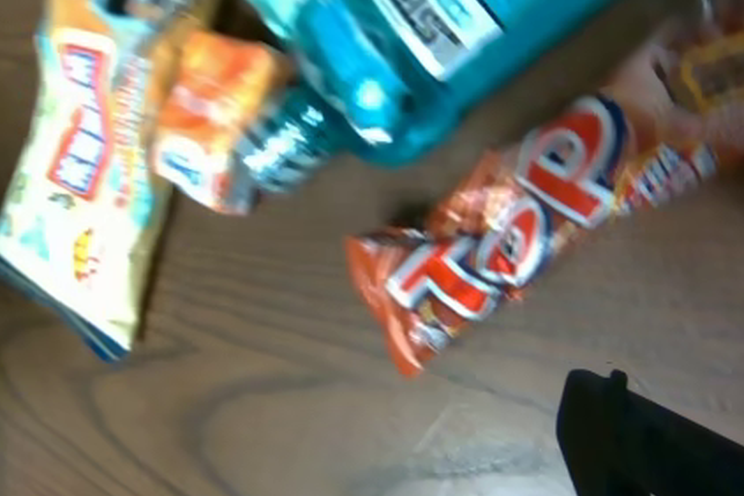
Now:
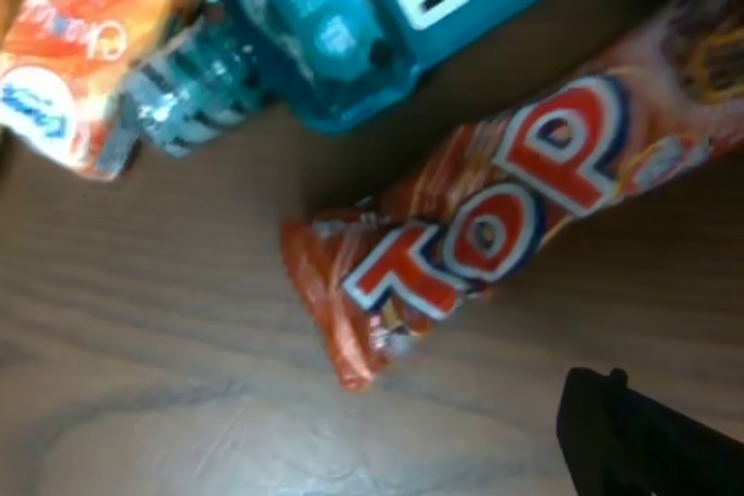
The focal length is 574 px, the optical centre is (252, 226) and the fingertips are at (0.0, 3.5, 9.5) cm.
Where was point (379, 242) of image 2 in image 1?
[413, 253]
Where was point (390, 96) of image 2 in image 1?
[421, 135]
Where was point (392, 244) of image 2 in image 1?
[428, 254]
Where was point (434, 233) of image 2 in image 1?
[468, 244]
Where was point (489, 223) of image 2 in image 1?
[512, 234]
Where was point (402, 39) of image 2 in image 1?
[428, 90]
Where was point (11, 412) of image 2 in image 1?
[183, 391]
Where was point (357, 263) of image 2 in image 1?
[394, 270]
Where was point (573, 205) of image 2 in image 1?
[576, 215]
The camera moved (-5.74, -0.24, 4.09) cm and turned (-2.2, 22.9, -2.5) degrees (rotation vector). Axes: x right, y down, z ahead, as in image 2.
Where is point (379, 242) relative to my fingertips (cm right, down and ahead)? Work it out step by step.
In image 1: (413, 253)
Lens distortion: small
With the camera's turn undone = (413, 253) rotated by (2.2, -22.9, 2.5) degrees = (178, 232)
Disparity in x = 178 - 379 = -201 px
Pixels from centre = 178 - 252 = -74 px
Depth = (focal length * move right - pixels from centre * move ahead) / disparity = (574 * (-5.74) - (-74) * 4.09) / (-201) = (-3294.76 - (-302.66)) / (-201) = -2992.1 / (-201) = 14.9 cm
Right of the camera = (x - centre x) * depth / focal length = (379 - 252) * 14.9 / 574 = 3.3 cm
Down from the camera = (y - centre y) * depth / focal length = (242 - 226) * 14.9 / 574 = 0.4 cm
From the fingertips = (right, down, depth) - fingertips = (3.3, 0.4, 14.9) - (0.0, 3.5, 9.5) = (3.3, -3.1, 5.4) cm
Between the fingers? no
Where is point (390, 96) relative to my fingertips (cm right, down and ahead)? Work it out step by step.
In image 1: (421, 135)
Lens distortion: small
With the camera's turn undone = (421, 135) rotated by (2.2, -22.9, 2.5) degrees = (191, 118)
Disparity in x = 191 - 390 = -199 px
Pixels from centre = 191 - 252 = -61 px
Depth = (focal length * move right - pixels from centre * move ahead) / disparity = (574 * (-5.74) - (-61) * 4.09) / (-199) = (-3294.76 - (-249.49)) / (-199) = -3045.27 / (-199) = 15.3 cm
Right of the camera = (x - centre x) * depth / focal length = (390 - 252) * 15.3 / 574 = 3.7 cm
Down from the camera = (y - centre y) * depth / focal length = (96 - 226) * 15.3 / 574 = -3.5 cm
From the fingertips = (right, down, depth) - fingertips = (3.7, -3.5, 15.3) - (0.0, 3.5, 9.5) = (3.7, -7.0, 5.8) cm
Between the fingers? no
